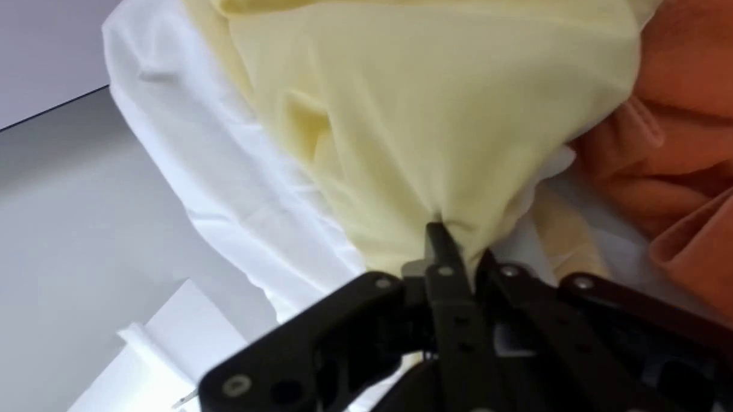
How far off is the spot at pixel [512, 118] from whoever took this picture? A rough figure will do. Answer: About 156 millimetres
which is nearer, the blanket seen at [414, 96] or the spot at pixel [200, 129] Answer: The blanket seen at [414, 96]
Estimate the distance between the camera and the spot at pixel [412, 282]. A rough figure will do. Answer: About 130 millimetres
